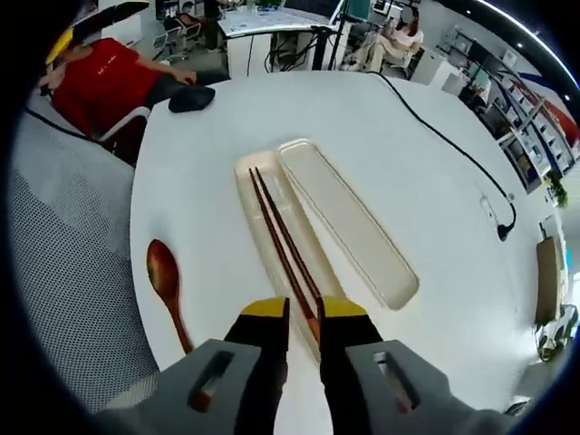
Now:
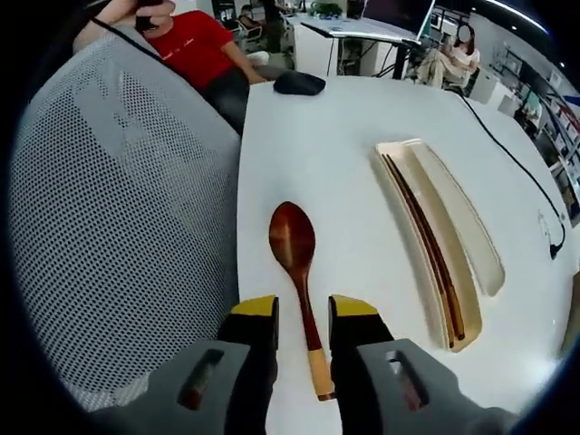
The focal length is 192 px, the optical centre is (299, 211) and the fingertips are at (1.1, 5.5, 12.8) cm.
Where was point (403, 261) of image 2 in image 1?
[267, 287]
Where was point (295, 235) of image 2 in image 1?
[162, 270]
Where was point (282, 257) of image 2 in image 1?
[156, 290]
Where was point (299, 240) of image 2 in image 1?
[166, 275]
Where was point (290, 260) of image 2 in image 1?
[160, 293]
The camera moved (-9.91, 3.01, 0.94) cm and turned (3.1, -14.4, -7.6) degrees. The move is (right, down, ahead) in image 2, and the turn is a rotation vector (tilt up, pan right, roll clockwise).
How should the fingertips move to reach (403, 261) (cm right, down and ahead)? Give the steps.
Same point in image 1: (267, 287)
Lens distortion: too large to triangulate
Estimated depth ≈ 15.8 cm
Right of the camera ≈ 9.8 cm
Down from the camera ≈ 4.7 cm
From the fingertips = (right, down, depth) − fingertips = (9.8, 4.7, 15.8) − (1.1, 5.5, 12.8) = (8.7, -0.8, 3.0) cm
Between the fingers? no
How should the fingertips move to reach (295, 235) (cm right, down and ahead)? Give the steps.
Same point in image 1: (162, 270)
Lens distortion: too large to triangulate
Estimated depth ≈ 16.6 cm
Right of the camera = (x − centre x) × depth / focal length = (295 − 299) × 16.6 / 192 = -0.3 cm
Down from the camera = (y − centre y) × depth / focal length = (235 − 211) × 16.6 / 192 = 2.1 cm
From the fingertips = (right, down, depth) − fingertips = (-0.3, 2.1, 16.6) − (1.1, 5.5, 12.8) = (-1.4, -3.4, 3.8) cm
Between the fingers? no
